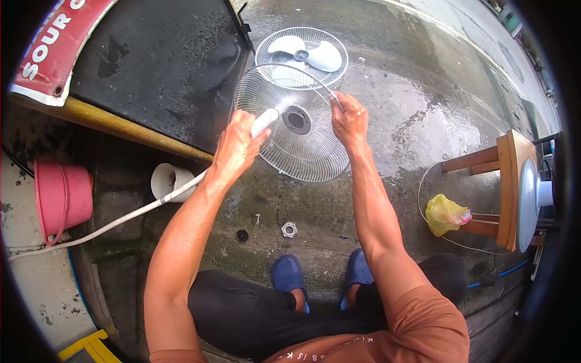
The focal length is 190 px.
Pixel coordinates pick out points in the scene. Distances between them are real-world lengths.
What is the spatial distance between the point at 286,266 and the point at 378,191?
0.436m

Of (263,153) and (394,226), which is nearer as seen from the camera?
(394,226)

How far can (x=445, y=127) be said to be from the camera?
0.623 m

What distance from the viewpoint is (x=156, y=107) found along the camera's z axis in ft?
1.037

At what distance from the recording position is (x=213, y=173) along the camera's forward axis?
0.298 metres

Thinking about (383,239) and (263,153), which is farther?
(263,153)

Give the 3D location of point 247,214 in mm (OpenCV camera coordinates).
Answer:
(-134, 138, 709)

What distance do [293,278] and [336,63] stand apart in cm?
91.1

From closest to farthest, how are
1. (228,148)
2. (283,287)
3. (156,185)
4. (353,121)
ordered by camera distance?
1. (228,148)
2. (353,121)
3. (283,287)
4. (156,185)

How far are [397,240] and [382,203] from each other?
0.083 m

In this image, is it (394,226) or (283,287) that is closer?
(394,226)

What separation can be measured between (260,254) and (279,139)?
0.445 meters

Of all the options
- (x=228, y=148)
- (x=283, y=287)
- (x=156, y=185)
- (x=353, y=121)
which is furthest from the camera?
(x=156, y=185)

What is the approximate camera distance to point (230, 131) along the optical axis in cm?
32.1

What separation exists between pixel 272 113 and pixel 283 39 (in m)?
0.684

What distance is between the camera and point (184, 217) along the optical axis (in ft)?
0.831

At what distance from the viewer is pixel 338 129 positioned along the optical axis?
0.370 meters

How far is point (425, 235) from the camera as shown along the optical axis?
607 millimetres

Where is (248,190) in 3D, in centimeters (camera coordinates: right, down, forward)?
(-13.1, 4.5, 72.0)

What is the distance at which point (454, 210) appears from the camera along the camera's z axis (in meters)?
0.457

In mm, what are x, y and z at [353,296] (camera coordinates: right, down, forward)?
(241, 399, 508)

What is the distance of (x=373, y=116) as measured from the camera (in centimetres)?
69.1

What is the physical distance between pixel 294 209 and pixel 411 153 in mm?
551
